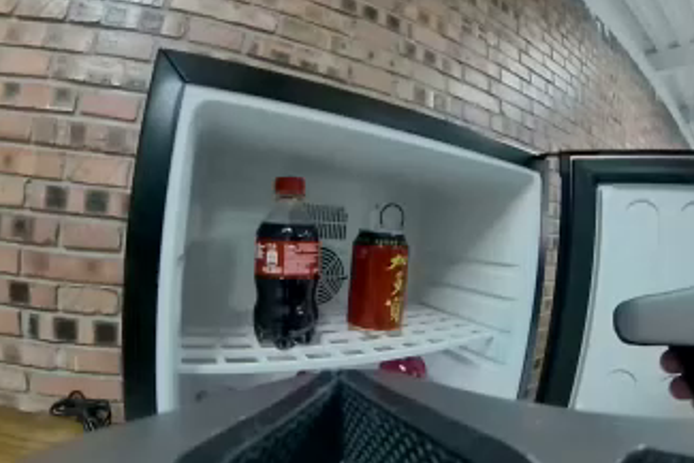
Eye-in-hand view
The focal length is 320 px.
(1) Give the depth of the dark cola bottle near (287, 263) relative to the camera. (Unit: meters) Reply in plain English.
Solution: Relative to the camera, the dark cola bottle near (287, 263) sits at a depth of 0.280 meters.
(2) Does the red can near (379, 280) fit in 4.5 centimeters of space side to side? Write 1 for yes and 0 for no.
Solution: 0
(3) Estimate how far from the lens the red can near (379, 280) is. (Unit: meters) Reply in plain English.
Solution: In this image, the depth of the red can near (379, 280) is roughly 0.336 meters.
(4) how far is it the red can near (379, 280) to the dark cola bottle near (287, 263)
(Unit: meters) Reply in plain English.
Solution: Measured point to point, the red can near (379, 280) and the dark cola bottle near (287, 263) are 0.111 meters apart.
